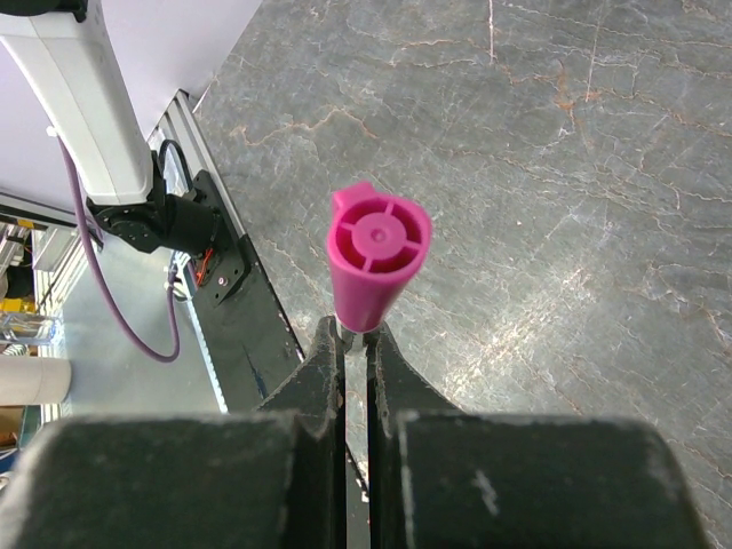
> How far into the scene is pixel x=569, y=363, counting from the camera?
27 centimetres.
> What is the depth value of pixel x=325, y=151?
46 centimetres.
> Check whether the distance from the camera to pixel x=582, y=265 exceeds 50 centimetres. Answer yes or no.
No.
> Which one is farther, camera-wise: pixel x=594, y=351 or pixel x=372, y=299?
Pixel x=594, y=351.
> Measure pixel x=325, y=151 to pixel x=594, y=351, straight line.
32 centimetres.
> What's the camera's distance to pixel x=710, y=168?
25 centimetres.
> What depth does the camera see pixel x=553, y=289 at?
29 centimetres.
